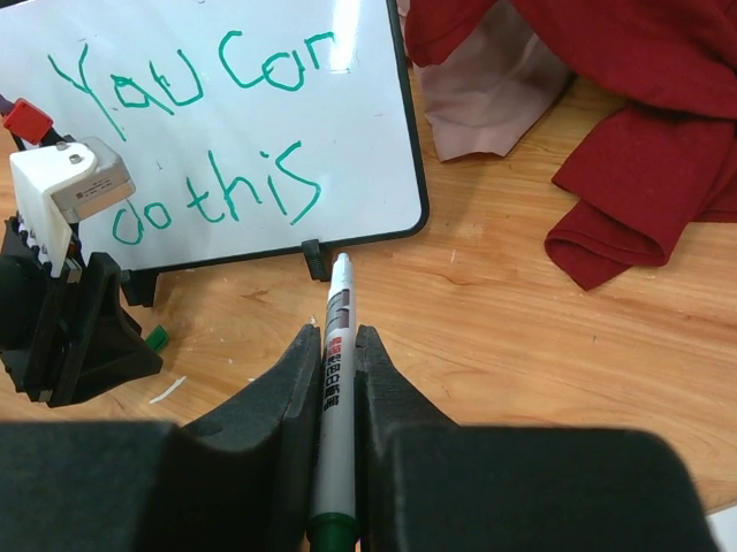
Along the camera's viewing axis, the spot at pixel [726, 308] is 31 cm out.
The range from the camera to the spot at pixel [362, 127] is 33 cm.
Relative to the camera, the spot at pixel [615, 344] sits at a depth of 32 cm.
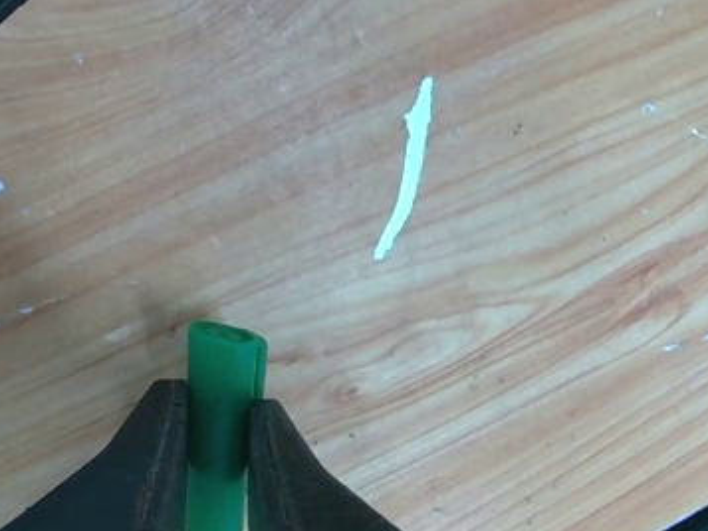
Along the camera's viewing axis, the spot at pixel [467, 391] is 18 cm out.
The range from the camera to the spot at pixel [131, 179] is 14 cm.
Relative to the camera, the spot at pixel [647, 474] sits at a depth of 21 cm.
